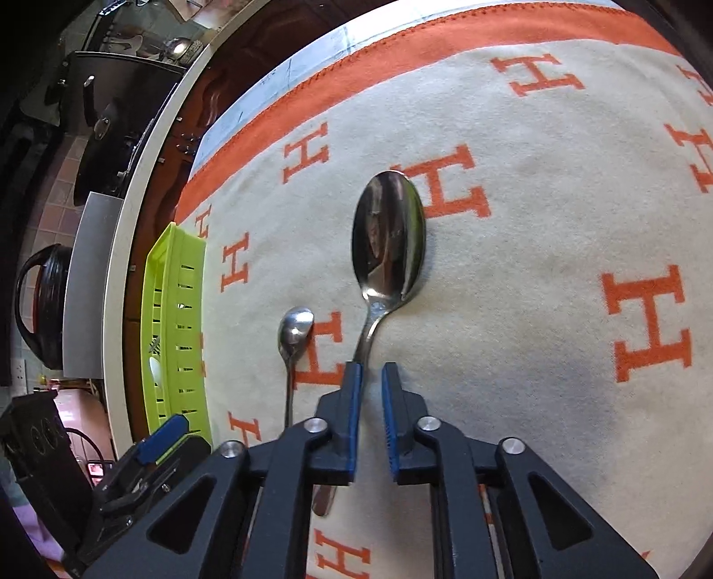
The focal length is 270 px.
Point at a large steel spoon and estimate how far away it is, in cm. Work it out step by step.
Pixel: (389, 235)
Edge pixels: (354, 272), (420, 272)
Size in pixels = 420 - 354 = 66 px
True size ~ 3.2 cm
Depth = focal length * true size / size in pixels = 270 * 3.2 / 66 = 13.1 cm
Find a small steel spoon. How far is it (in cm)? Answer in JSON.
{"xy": [293, 332], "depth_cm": 15.9}
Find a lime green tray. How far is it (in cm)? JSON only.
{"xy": [174, 285], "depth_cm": 21.7}
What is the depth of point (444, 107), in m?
0.12
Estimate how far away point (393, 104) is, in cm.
14.4
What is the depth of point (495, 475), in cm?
6.1
